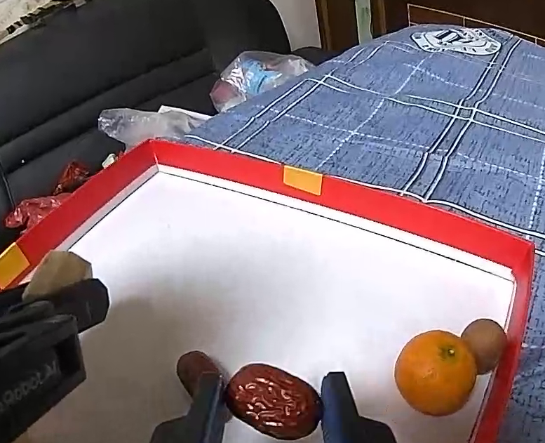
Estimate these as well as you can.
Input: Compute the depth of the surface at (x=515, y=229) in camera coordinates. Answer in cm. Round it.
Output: Roughly 22 centimetres from the viewpoint.
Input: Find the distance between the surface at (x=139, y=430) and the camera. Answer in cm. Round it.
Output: 15 centimetres.
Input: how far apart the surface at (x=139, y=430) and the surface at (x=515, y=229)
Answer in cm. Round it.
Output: ~22 centimetres
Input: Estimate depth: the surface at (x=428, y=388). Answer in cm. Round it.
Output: The surface at (x=428, y=388) sits about 13 centimetres away.
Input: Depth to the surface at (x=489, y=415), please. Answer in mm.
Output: Roughly 126 millimetres from the viewpoint.
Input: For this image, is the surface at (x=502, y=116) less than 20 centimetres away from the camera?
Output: No.
